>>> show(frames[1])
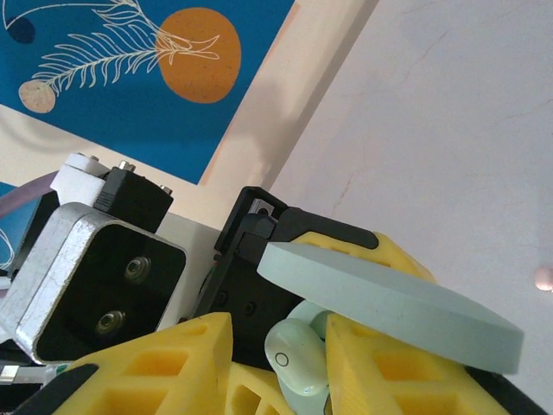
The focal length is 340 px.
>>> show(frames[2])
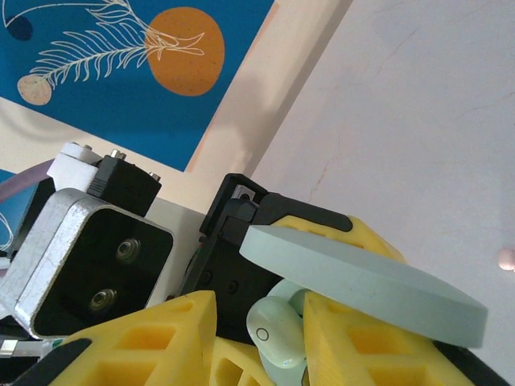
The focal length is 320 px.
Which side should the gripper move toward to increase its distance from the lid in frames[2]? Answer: Left
